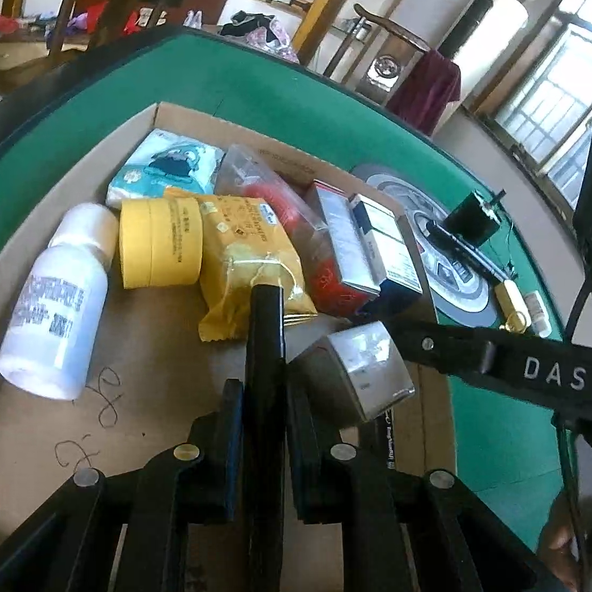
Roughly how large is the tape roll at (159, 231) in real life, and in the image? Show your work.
Physical span: about 3.4 cm
Edges: (159, 198), (162, 286)
Span in pixels = sqrt((162 - 159)^2 + (286 - 198)^2) = 88 px
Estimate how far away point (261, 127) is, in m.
0.276
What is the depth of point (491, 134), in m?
1.268
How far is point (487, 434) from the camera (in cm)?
18.8
